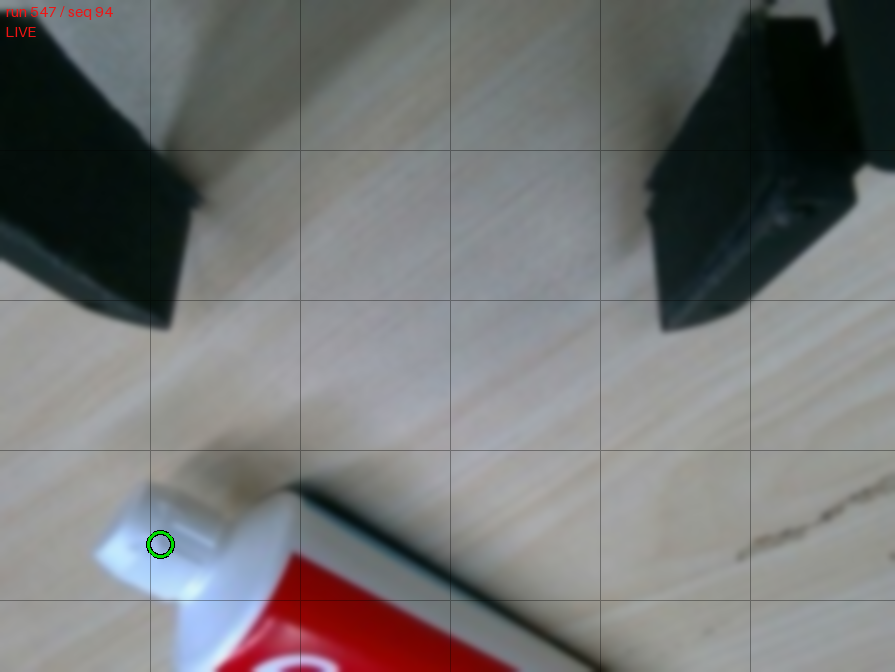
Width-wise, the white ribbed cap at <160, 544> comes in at 0.019 meters.
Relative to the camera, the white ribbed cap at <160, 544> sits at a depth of 0.107 meters.
